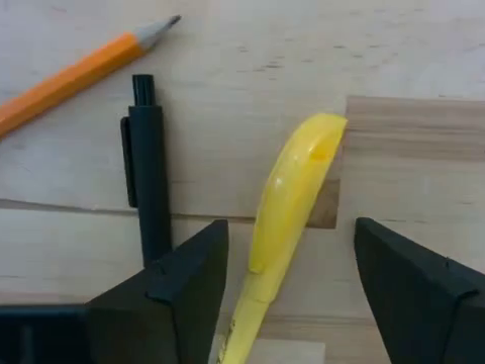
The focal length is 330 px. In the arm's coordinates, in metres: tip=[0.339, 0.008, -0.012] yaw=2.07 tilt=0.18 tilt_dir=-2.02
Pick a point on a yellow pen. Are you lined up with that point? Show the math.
Yellow pen: pixel (285, 208)
Going straight down, the gripper lands at: (300, 237)
Error right in the picture ≈ -0.005 m
Error up in the picture ≈ 0.014 m
Picture right, in the arm's axes = (cos(yaw), sin(yaw)) = (cos(2.07), sin(2.07)) = (-0.479, 0.878)
Picture up, in the arm's axes = (-sin(yaw), cos(yaw)) = (-0.878, -0.479)
Move = error right × picture right + error up × picture up = -0.005 × (-0.479, 0.878) + 0.014 × (-0.878, -0.479) = (-0.010, -0.011) m
Goal = tip + move = (0.339, 0.008) + (-0.010, -0.011) = (0.329, -0.003) m
Distance to move = √((-0.010)² + (-0.011)²) = 0.015 m
Lined up (within 0.02 m)? 0.015 < 0.02, so yes
